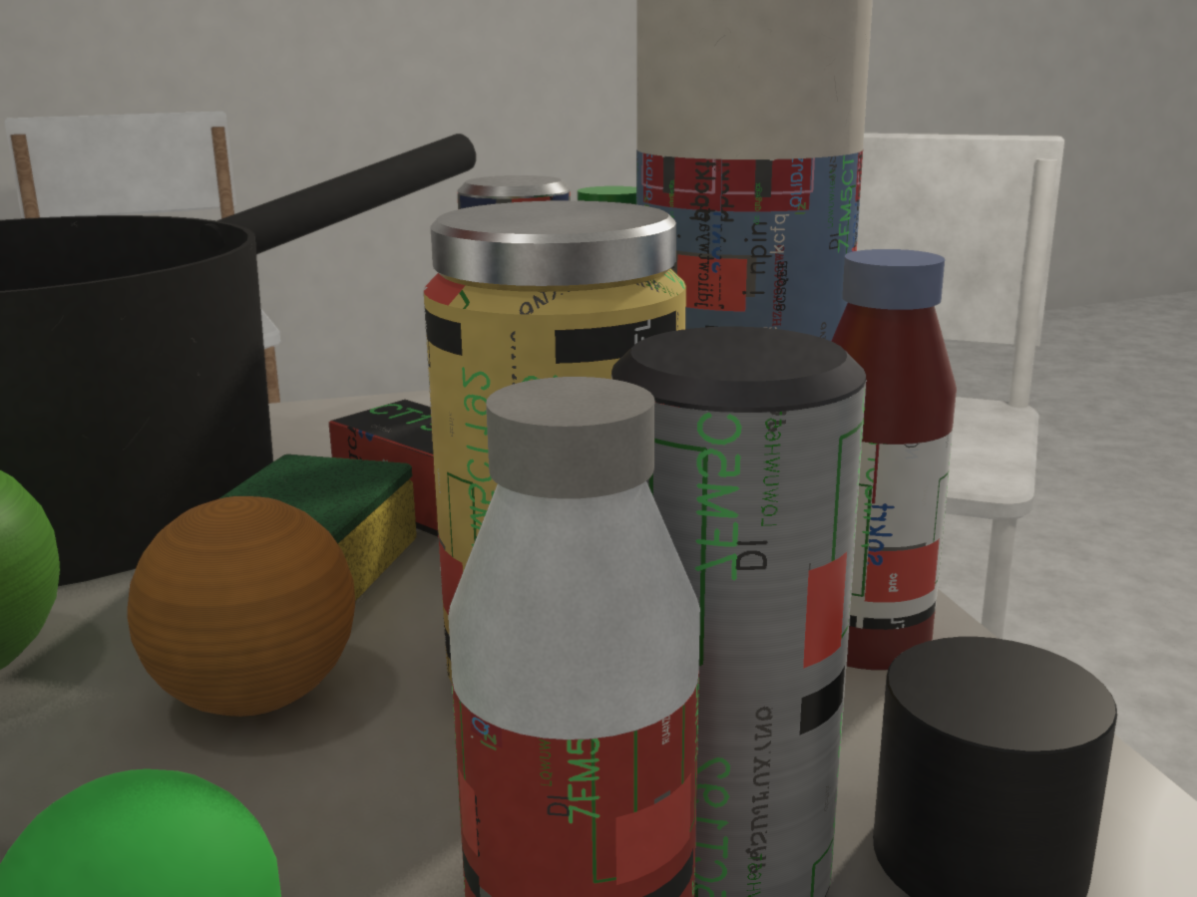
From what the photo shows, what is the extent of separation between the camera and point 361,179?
61.2cm

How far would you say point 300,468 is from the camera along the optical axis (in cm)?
46.5

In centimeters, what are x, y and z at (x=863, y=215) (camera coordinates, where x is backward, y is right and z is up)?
(-172.5, 39.5, 34.8)

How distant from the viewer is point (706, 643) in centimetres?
23.7

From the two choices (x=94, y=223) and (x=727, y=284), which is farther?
(x=94, y=223)

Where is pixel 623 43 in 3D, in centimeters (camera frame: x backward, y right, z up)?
(-336.7, 7.4, 118.2)

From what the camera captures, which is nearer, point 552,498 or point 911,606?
point 552,498

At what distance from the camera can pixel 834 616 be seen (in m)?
0.24

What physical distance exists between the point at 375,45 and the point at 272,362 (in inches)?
49.05

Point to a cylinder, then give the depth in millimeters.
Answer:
(991,770), 255 millimeters

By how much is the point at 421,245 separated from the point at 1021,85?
2.21 m

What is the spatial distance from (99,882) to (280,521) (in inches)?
5.55

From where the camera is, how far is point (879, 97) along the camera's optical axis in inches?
148.90

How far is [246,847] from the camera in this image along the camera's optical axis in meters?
0.23

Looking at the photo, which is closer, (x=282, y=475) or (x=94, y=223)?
(x=282, y=475)

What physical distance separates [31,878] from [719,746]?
0.444 ft

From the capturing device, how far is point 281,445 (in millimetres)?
597

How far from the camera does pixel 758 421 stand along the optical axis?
21.9 centimetres
